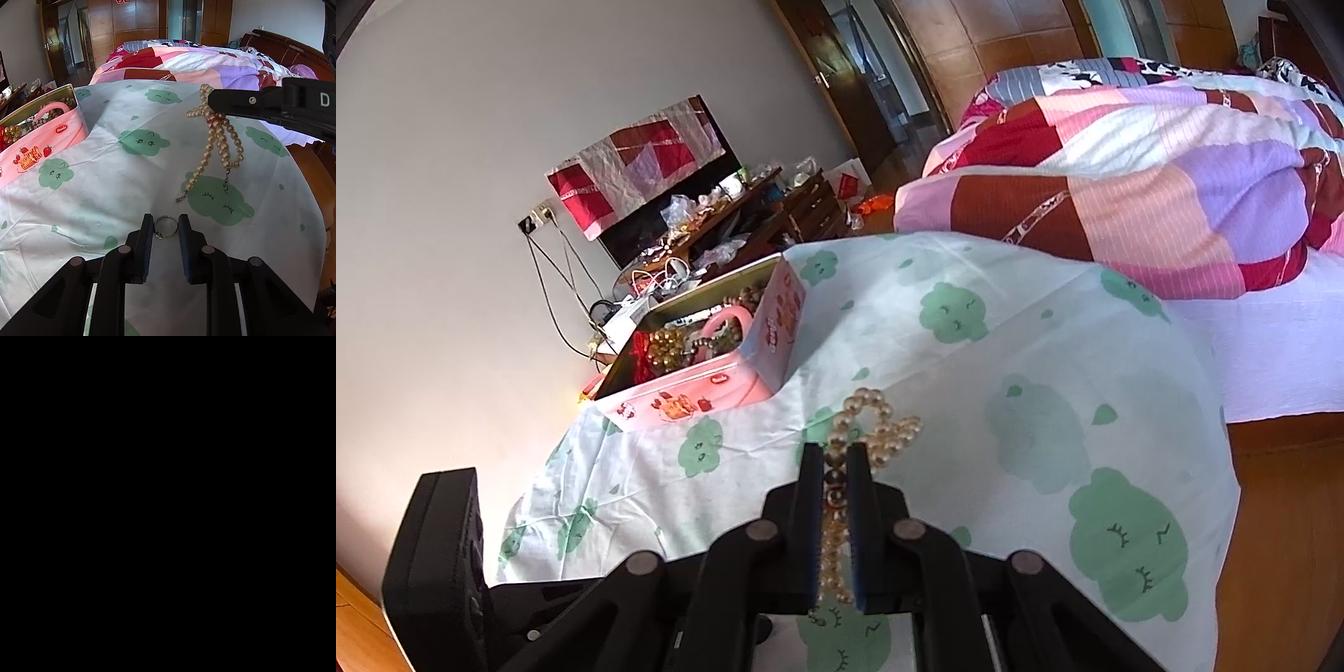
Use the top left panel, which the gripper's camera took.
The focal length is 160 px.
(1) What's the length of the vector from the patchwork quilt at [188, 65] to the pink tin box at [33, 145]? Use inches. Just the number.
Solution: 25.0
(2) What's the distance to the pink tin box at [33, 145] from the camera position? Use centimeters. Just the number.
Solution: 14.7
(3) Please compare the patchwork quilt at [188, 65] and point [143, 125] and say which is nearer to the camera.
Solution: point [143, 125]
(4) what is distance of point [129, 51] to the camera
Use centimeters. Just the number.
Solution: 97.3
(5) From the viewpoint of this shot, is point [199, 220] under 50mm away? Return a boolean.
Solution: false
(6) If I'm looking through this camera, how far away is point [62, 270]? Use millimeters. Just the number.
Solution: 51
